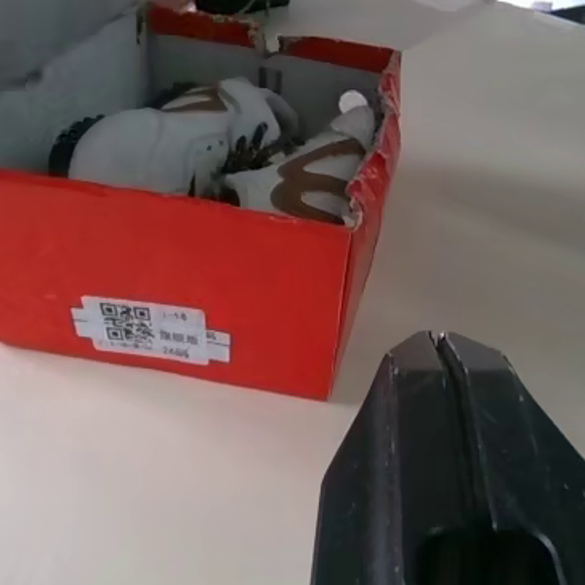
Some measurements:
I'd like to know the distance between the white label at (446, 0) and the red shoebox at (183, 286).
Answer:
66.4 cm
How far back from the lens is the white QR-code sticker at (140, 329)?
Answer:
24.5 cm
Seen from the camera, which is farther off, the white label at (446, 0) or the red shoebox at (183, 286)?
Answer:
The white label
